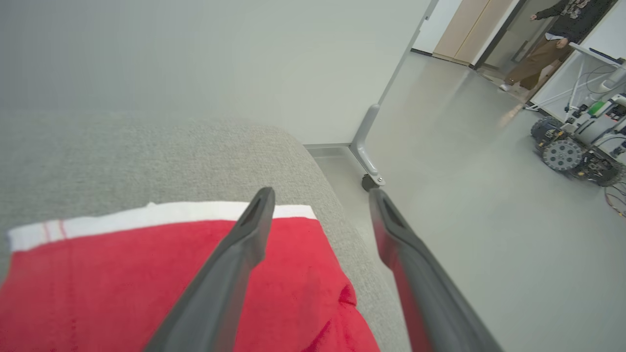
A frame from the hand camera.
wheeled machine (x, y):
(572, 147)
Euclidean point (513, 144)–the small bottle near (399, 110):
no small bottle in this image
point (516, 144) depth value:
1.74m
